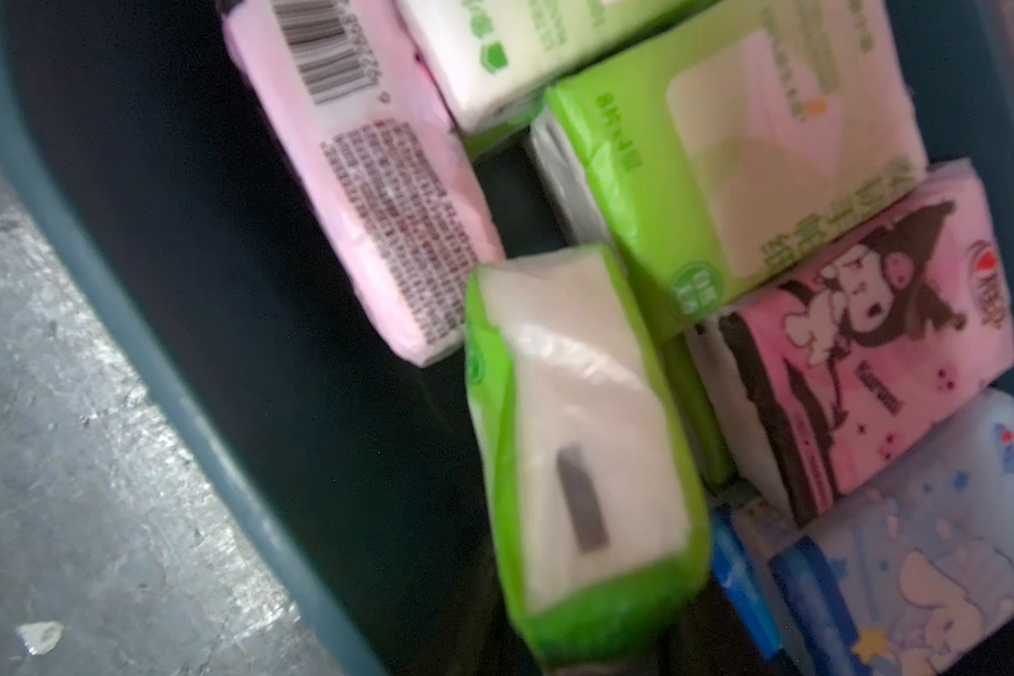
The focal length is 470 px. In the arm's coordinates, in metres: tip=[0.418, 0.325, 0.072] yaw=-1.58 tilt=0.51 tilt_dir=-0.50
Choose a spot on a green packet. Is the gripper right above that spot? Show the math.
Green packet: pixel (723, 146)
Spot straight below the gripper: (580, 550)
Gap right in the picture ≈ 0.024 m
Gap up in the picture ≈ 0.075 m
Picture right, in the arm's axes = (cos(yaw), sin(yaw)) = (cos(-1.58), sin(-1.58)) = (-0.009, -1.000)
Picture up, in the arm's axes = (-sin(yaw), cos(yaw)) = (1.000, -0.009)
Move = gap right * picture right + gap up * picture up = 0.024 * (-0.009, -1.000) + 0.075 * (1.000, -0.009) = (0.075, -0.025) m
Target = tip + move = (0.418, 0.325) + (0.075, -0.025) = (0.493, 0.300) m
Length of the move = sqrt(0.075^2 + (-0.025)^2) = 0.079 m
Lined up (within 0.02 m)? 0.079 >= 0.02, so no
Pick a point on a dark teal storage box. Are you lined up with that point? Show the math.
Dark teal storage box: pixel (331, 438)
Spot straight below the gripper: (580, 550)
Gap right in the picture ≈ -0.049 m
Gap up in the picture ≈ 0.021 m
Picture right, in the arm's axes = (cos(yaw), sin(yaw)) = (cos(-1.58), sin(-1.58)) = (-0.009, -1.000)
Picture up, in the arm's axes = (-sin(yaw), cos(yaw)) = (1.000, -0.009)
Move = gap right * picture right + gap up * picture up = -0.049 * (-0.009, -1.000) + 0.021 * (1.000, -0.009) = (0.021, 0.049) m
Target = tip + move = (0.418, 0.325) + (0.021, 0.049) = (0.439, 0.374) m
Length of the move = sqrt(0.021^2 + 0.049^2) = 0.053 m
Lined up (within 0.02 m)? 0.053 >= 0.02, so no
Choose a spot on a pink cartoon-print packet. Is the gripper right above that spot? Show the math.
Pink cartoon-print packet: pixel (863, 347)
Spot straight below the gripper: (580, 550)
Gap right in the picture ≈ 0.062 m
Gap up in the picture ≈ 0.038 m
Picture right, in the arm's axes = (cos(yaw), sin(yaw)) = (cos(-1.58), sin(-1.58)) = (-0.009, -1.000)
Picture up, in the arm's axes = (-sin(yaw), cos(yaw)) = (1.000, -0.009)
Move = gap right * picture right + gap up * picture up = 0.062 * (-0.009, -1.000) + 0.038 * (1.000, -0.009) = (0.037, -0.062) m
Target = tip + move = (0.418, 0.325) + (0.037, -0.062) = (0.455, 0.263) m
Length of the move = sqrt(0.037^2 + (-0.062)^2) = 0.072 m
Lined up (within 0.02 m)? 0.072 >= 0.02, so no
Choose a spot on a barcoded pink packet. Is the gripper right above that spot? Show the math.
Barcoded pink packet: pixel (322, 50)
Spot straight below the gripper: (580, 550)
Gap right in the picture ≈ -0.046 m
Gap up in the picture ≈ 0.086 m
Picture right, in the arm's axes = (cos(yaw), sin(yaw)) = (cos(-1.58), sin(-1.58)) = (-0.009, -1.000)
Picture up, in the arm's axes = (-sin(yaw), cos(yaw)) = (1.000, -0.009)
Move = gap right * picture right + gap up * picture up = -0.046 * (-0.009, -1.000) + 0.086 * (1.000, -0.009) = (0.086, 0.045) m
Target = tip + move = (0.418, 0.325) + (0.086, 0.045) = (0.504, 0.370) m
Length of the move = sqrt(0.086^2 + 0.045^2) = 0.097 m
Lined up (within 0.02 m)? 0.097 >= 0.02, so no
